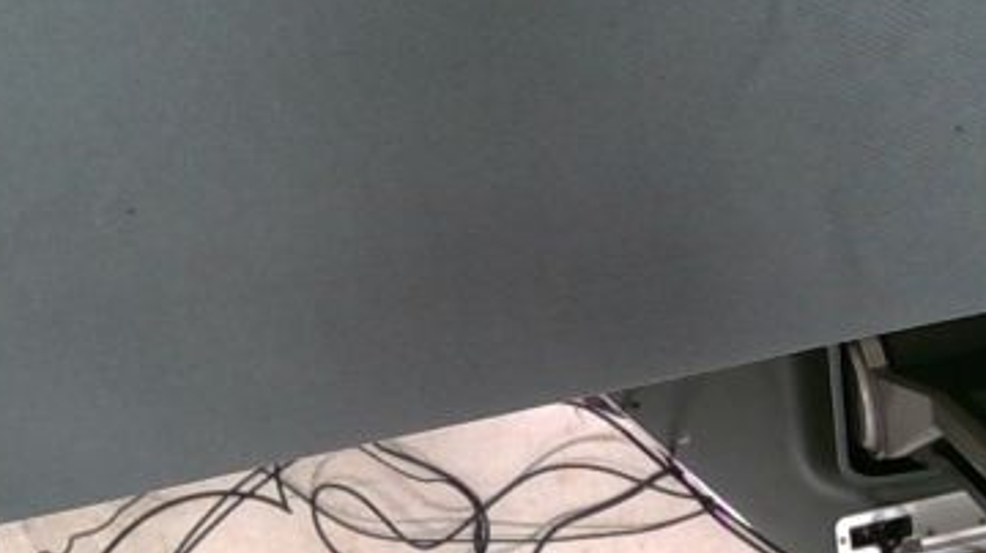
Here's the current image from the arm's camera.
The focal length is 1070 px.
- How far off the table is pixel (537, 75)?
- Its height is 0.0 cm.
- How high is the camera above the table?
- The camera is at 19.3 cm.
